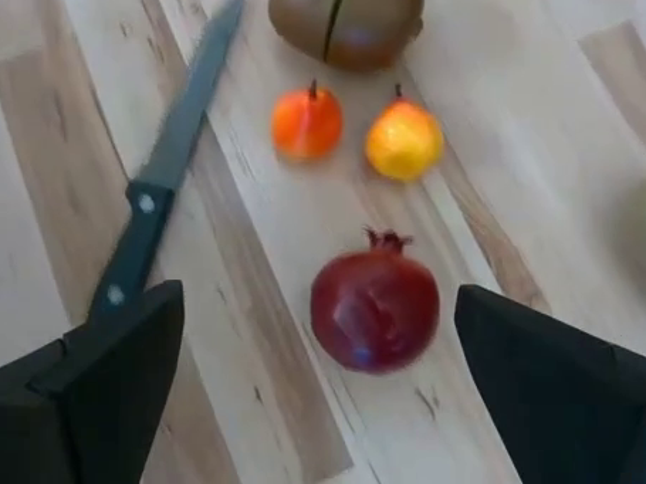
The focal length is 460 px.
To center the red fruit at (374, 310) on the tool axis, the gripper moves 2.1 cm right and 2.3 cm down.
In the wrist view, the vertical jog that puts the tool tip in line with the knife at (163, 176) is 1.0 cm up.
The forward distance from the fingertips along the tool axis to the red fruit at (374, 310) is 4.2 cm.
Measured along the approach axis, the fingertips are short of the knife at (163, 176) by 10.2 cm.
